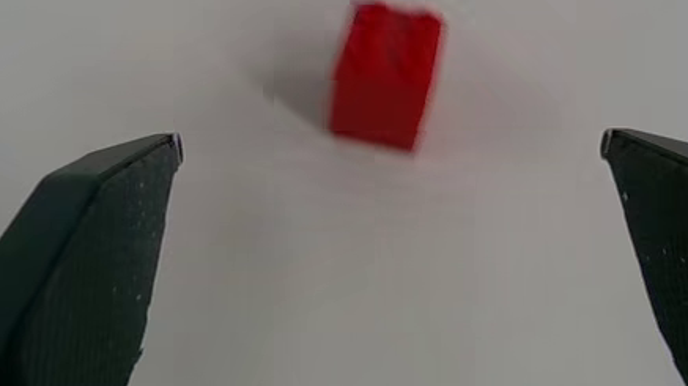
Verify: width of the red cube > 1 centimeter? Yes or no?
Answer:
Yes
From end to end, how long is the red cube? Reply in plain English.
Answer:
Taking its longest dimension, the red cube measures about 4.4 centimeters.
